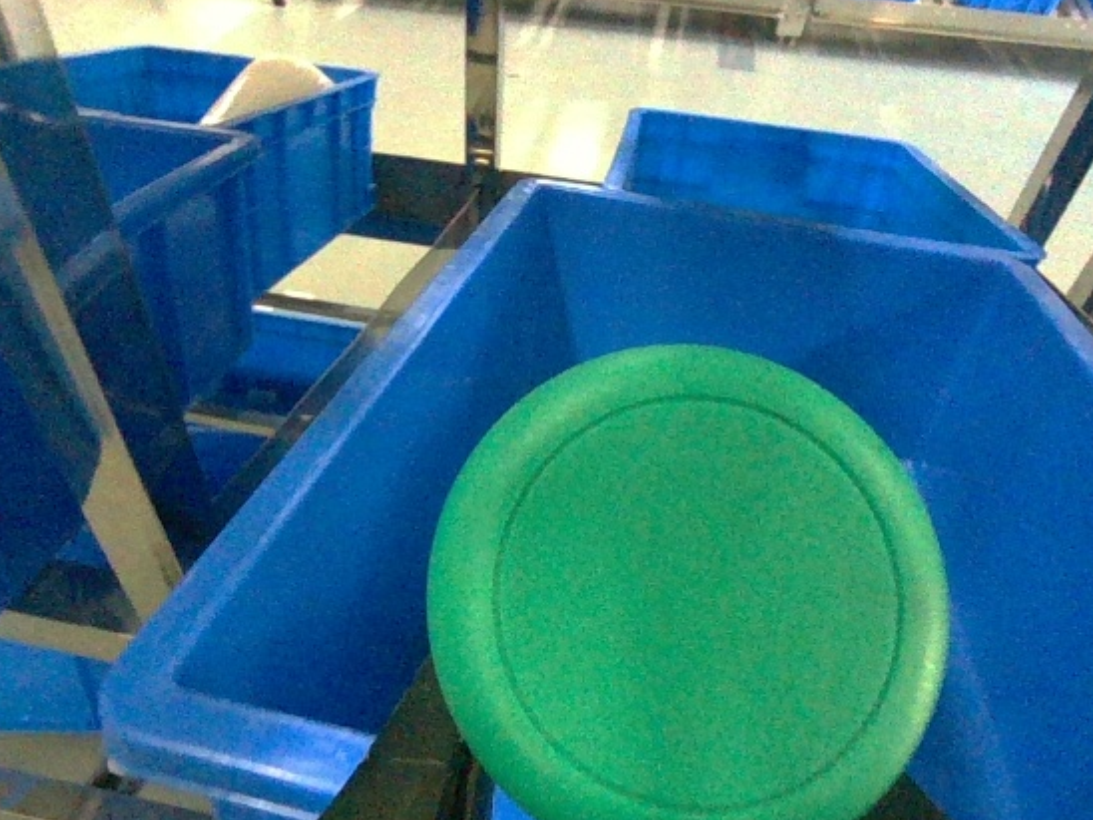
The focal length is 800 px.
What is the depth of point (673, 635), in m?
0.065
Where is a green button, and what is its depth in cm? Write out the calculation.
Location: (687, 607)
Edge pixels: (427, 610), (948, 610)
Size in pixels = 948 - 427 = 521 px
Actual size ≈ 4.2 cm
Distance from the camera = focal length * actual size / size in pixels = 800 * 4.2 / 521 = 6.4 cm
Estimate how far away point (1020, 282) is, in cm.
50.8
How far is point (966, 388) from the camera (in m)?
0.553
